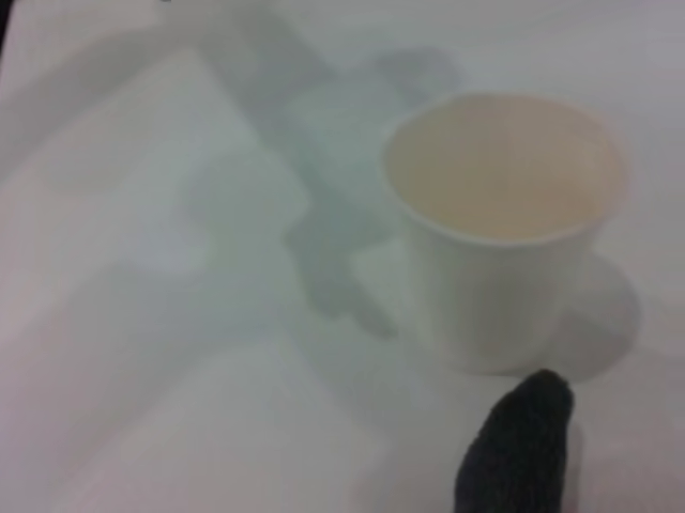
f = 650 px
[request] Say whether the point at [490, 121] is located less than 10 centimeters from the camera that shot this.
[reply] nope
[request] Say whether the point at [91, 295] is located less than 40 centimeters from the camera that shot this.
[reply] yep
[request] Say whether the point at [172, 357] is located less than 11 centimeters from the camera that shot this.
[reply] nope
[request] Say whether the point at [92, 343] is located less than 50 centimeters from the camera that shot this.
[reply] yep
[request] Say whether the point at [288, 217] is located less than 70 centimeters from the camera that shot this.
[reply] yep
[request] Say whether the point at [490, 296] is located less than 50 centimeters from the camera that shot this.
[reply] yep
